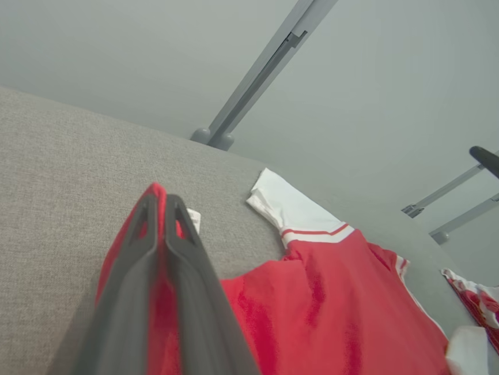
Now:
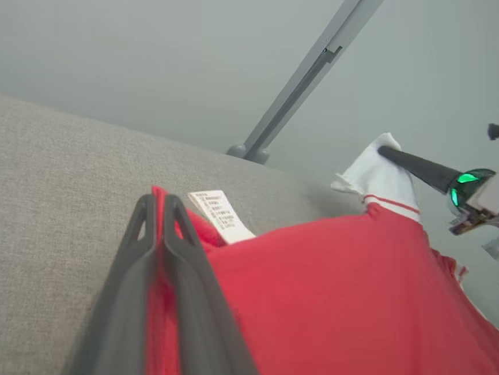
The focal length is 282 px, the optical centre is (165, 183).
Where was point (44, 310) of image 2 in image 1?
out of view
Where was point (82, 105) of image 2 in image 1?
[36, 80]
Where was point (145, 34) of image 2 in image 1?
[102, 6]
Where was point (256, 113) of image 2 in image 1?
[220, 97]
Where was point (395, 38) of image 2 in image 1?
[359, 25]
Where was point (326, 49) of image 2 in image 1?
[291, 33]
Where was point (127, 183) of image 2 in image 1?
[58, 166]
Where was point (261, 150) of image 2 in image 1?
[226, 135]
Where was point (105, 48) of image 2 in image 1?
[59, 19]
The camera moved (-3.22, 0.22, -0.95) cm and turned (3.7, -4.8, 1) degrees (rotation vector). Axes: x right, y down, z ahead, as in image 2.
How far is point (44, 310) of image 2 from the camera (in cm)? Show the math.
Match in image 1: out of view, so can't triangulate
Estimated depth ≈ 13.6 cm
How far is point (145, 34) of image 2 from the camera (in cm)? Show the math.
Match in image 1: (102, 6)
Lens distortion: small
With the camera's turn undone = (102, 6) rotated by (-3.7, 4.8, -1) degrees = (125, 34)
Parallax in x = 125 − 145 = -20 px
Pixels from centre = 125 − 165 = -40 px
Depth = (focal length × move right − pixels from centre × move ahead) / parallax = (282 × (-3.22) − (-40) × (-0.95)) / (-20) = (-908.04 − 38) / (-20) = -946.04 / (-20) = 47.3 cm
